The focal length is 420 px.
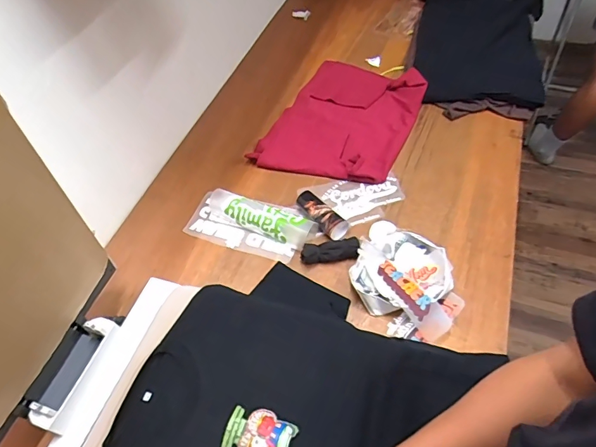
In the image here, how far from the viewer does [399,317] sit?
0.819 meters

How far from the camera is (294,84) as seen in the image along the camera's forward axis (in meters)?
1.359

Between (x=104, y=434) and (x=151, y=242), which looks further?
(x=151, y=242)

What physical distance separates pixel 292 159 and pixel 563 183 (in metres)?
1.619

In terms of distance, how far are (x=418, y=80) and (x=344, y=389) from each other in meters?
0.922

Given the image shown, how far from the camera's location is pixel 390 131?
1170 mm

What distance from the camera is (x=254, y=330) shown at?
2.405 ft

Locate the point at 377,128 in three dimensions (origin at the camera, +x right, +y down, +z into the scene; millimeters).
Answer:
(224, -266, 1175)

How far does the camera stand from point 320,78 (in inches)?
52.74

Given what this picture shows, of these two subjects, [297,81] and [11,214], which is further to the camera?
[297,81]

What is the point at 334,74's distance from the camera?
4.379 ft

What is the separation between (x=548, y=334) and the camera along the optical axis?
5.176 ft

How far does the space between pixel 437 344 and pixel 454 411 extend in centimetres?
32.5

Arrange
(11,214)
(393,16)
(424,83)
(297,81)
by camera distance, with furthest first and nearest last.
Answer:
(393,16) → (297,81) → (424,83) → (11,214)

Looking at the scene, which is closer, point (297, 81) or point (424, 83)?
point (424, 83)

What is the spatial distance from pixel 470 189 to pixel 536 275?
0.931m

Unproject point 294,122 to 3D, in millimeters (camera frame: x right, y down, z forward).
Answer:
(-11, -292, 1209)

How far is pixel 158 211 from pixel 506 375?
0.870 metres

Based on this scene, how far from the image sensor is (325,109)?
48.43 inches

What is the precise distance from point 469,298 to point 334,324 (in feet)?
0.977

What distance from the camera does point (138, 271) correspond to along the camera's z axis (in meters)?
0.991

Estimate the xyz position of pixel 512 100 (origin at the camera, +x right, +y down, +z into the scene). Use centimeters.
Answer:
(59.6, -34.3, 116.4)

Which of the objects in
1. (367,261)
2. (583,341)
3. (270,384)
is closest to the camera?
(583,341)
